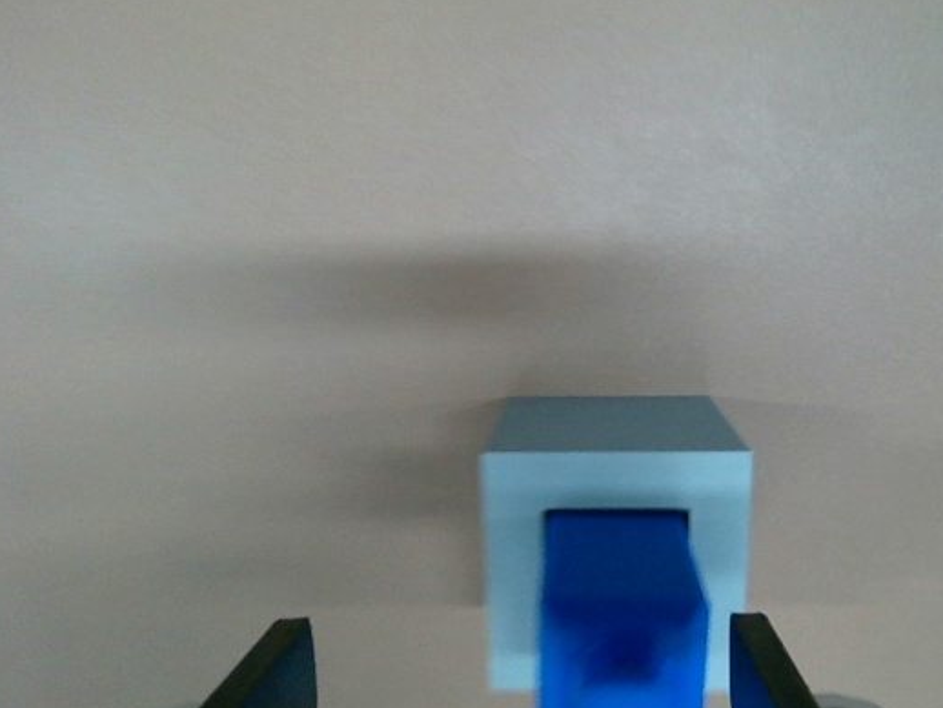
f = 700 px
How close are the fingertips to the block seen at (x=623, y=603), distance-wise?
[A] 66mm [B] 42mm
B
